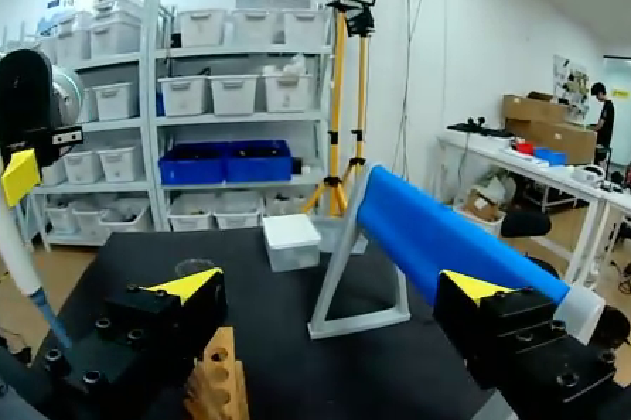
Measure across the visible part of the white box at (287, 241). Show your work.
Real size ≈ 11.0 cm
Opposite edges: (266, 245), (321, 236)
Size in the image = √((321 − 266)² + (245 − 236)²) = 56 px
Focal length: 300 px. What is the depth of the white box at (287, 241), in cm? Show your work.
Depth = focal length × real size / size in the image = 300 × 11.0 / 56 = 58.9 cm
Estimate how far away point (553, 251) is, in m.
1.704
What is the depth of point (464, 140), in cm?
216.6
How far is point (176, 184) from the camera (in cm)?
166.7
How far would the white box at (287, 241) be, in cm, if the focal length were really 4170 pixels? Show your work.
Depth = focal length × real size / size in the image = 4170 × 11.0 / 56 = 819.1 cm
